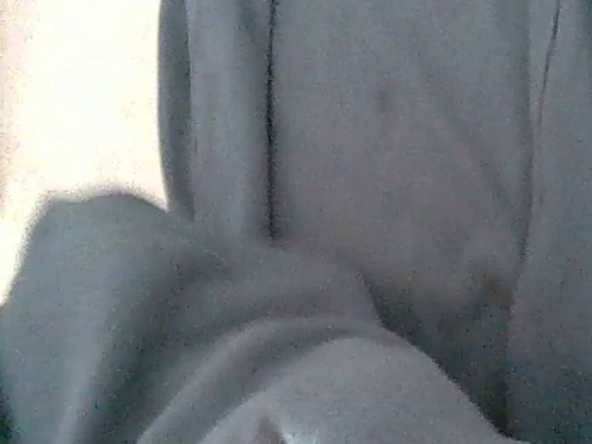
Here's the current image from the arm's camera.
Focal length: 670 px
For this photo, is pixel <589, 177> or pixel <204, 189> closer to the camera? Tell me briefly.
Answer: Should be pixel <589, 177>.
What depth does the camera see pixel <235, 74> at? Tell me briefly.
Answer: 32.2 centimeters or so.
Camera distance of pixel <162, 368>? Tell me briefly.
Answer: Around 17.2 centimeters.
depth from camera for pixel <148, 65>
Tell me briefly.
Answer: Looks like 39.1 centimeters.
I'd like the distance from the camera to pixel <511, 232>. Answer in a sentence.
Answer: It's about 24.5 centimeters away.
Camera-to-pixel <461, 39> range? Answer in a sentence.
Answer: It's 26.3 centimeters away.
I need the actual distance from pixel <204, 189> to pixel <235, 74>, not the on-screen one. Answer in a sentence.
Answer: My estimate is 5.7 centimeters.
